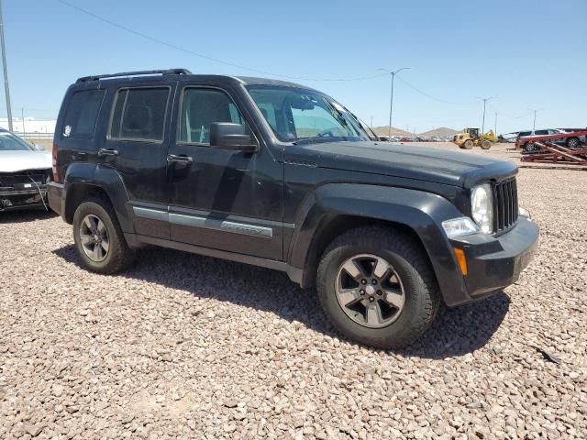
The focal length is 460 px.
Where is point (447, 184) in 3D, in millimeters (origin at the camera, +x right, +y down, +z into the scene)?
(1004, -231, 3004)

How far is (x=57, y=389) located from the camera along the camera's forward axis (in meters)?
2.85

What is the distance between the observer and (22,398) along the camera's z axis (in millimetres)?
2766

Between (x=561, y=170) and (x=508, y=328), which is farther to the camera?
(x=561, y=170)

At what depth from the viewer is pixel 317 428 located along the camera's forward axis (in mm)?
2504

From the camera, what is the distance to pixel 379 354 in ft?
10.7

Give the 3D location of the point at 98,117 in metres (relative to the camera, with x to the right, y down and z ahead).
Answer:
(-2.04, -1.07, 4.80)

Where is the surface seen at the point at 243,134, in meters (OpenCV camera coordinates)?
(-0.40, -0.68, 3.64)

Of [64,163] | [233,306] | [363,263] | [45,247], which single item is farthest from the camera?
[45,247]

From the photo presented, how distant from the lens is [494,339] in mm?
3461

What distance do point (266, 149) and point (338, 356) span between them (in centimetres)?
166

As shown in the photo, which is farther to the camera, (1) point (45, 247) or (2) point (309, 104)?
(1) point (45, 247)

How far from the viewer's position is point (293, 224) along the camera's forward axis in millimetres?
3523

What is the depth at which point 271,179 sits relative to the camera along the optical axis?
11.8 feet

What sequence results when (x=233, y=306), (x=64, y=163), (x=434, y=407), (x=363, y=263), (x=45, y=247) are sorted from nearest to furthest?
(x=434, y=407), (x=363, y=263), (x=233, y=306), (x=64, y=163), (x=45, y=247)

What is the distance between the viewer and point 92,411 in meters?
2.65

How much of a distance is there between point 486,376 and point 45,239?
605cm

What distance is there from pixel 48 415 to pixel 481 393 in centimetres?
254

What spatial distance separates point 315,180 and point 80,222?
118 inches

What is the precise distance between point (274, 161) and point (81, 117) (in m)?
2.68

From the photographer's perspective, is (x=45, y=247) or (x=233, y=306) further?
(x=45, y=247)

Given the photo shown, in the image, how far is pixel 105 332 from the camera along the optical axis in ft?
11.9

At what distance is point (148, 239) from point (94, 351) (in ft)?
4.57
